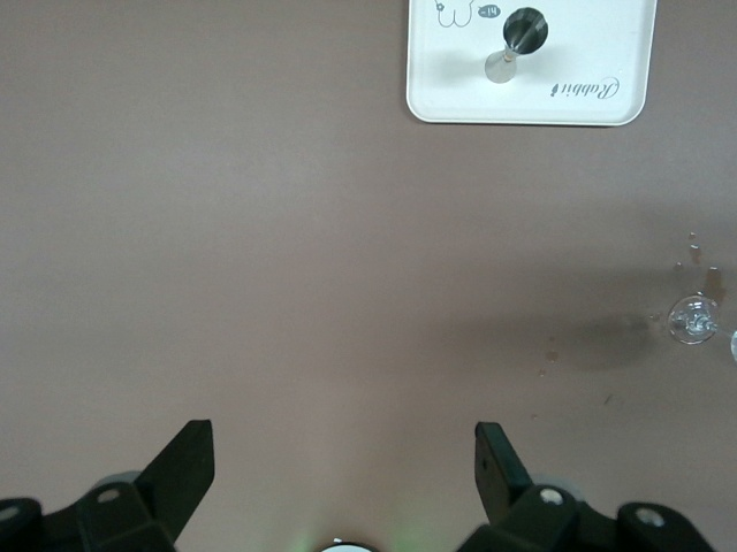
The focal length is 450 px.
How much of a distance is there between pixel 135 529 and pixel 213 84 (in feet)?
2.037

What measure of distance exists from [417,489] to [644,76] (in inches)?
26.03

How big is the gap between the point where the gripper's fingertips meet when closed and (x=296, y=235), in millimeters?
489

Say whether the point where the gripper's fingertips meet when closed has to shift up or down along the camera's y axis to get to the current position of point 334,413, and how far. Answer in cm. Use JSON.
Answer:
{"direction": "down", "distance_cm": 13.7}

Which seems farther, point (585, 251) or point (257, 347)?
point (257, 347)

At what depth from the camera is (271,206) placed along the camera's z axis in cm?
62.1

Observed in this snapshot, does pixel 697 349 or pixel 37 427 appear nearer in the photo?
pixel 697 349

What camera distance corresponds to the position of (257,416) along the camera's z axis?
2.211 ft

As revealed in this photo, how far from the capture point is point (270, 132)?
23.81 inches

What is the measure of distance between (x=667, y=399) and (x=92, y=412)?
2.831 feet

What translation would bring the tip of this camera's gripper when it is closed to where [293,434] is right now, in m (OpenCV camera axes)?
(-0.110, 0.171, 0.512)

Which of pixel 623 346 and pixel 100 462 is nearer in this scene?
pixel 623 346

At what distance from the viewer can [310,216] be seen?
62.2 cm

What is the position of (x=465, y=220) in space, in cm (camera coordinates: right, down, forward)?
(12.9, -8.4, 61.5)

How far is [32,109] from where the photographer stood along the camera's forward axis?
2.001 feet

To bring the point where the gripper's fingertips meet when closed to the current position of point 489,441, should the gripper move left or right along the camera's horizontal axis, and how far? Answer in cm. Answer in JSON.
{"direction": "right", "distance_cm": 4.6}

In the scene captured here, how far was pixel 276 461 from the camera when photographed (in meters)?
0.685

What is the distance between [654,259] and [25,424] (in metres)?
0.967

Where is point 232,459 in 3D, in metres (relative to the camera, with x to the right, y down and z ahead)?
(-0.217, 0.277, 0.688)

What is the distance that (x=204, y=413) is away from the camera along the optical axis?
0.676m

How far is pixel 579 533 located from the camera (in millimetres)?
98

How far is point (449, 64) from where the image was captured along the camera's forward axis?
22.91 inches

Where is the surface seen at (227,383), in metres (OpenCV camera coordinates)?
(-0.217, 0.154, 0.667)

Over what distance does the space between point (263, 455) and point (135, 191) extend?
433 millimetres

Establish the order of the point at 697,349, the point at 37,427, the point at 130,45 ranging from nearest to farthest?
the point at 130,45, the point at 697,349, the point at 37,427

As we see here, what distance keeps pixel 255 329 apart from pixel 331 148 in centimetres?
27.9

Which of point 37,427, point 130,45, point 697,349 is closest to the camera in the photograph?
point 130,45
